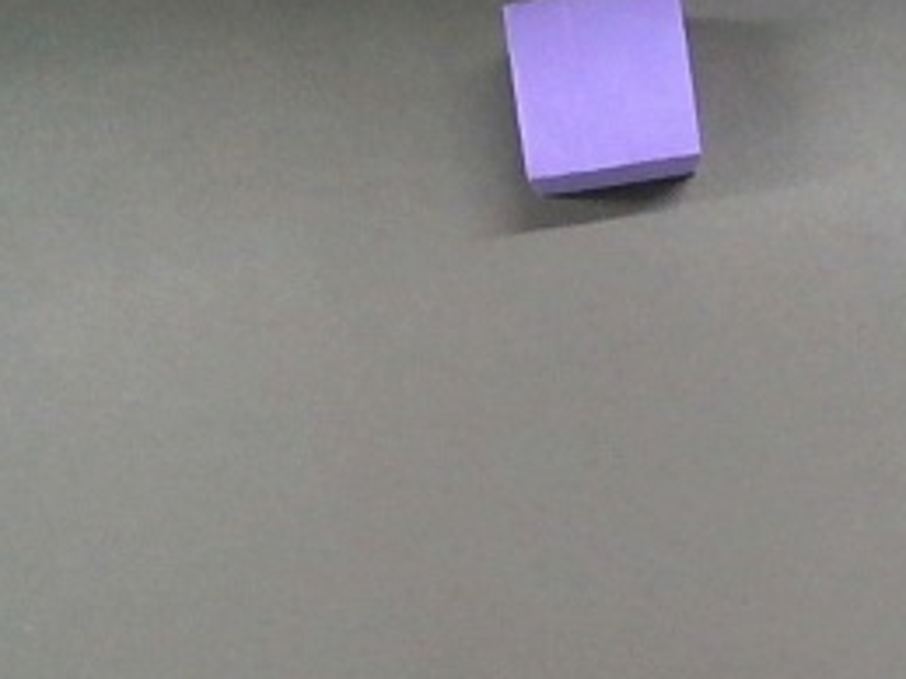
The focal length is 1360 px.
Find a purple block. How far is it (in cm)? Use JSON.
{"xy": [603, 57], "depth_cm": 46.2}
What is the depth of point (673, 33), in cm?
45.9
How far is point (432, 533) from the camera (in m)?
0.548
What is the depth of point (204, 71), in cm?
52.6
